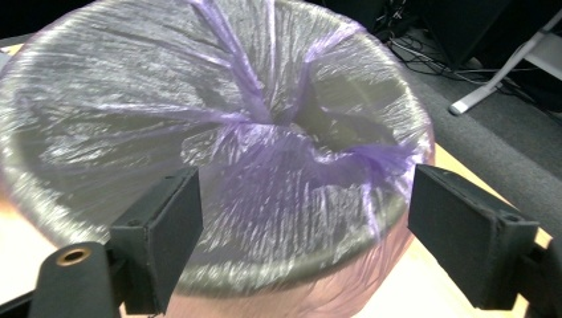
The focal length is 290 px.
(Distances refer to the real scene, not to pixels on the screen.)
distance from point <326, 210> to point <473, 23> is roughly 172.5 cm
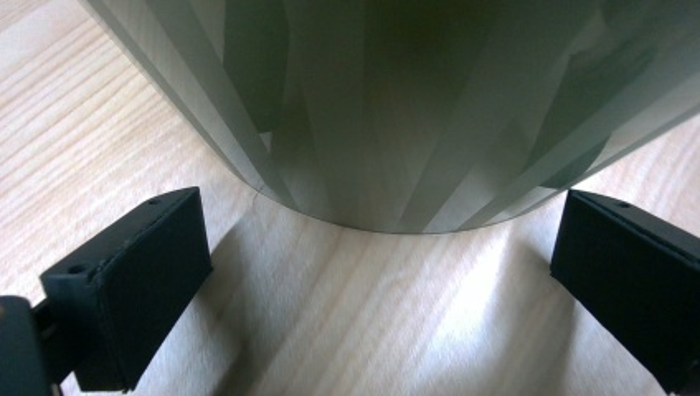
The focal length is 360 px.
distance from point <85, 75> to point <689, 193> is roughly 19.6 cm
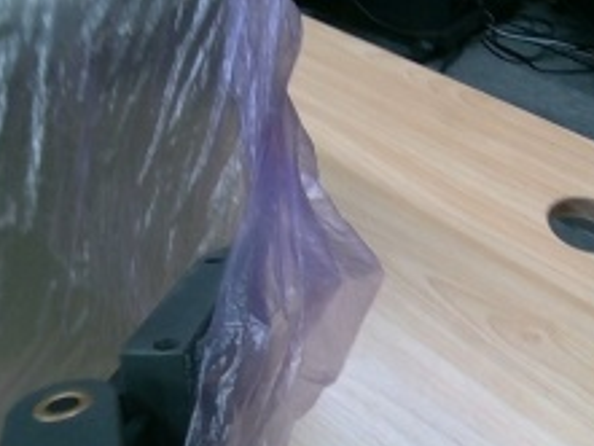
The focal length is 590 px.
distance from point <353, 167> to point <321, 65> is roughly 13.2 cm
